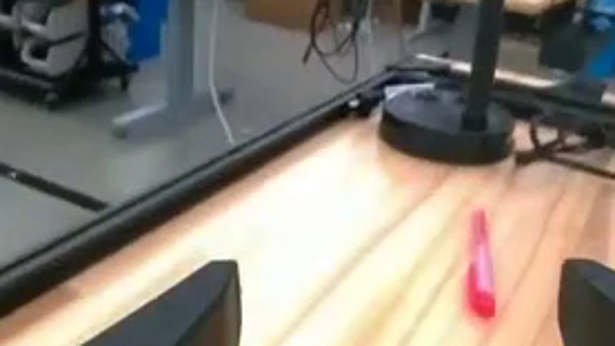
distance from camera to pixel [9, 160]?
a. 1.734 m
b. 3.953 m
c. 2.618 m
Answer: c
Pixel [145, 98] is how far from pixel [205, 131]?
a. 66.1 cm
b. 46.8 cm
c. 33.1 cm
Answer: b
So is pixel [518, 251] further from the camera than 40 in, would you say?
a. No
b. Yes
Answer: a
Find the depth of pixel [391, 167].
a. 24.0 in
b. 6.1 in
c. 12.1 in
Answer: a
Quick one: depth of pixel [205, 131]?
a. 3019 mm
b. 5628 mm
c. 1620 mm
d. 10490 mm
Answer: a
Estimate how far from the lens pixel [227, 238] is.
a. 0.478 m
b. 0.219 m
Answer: a
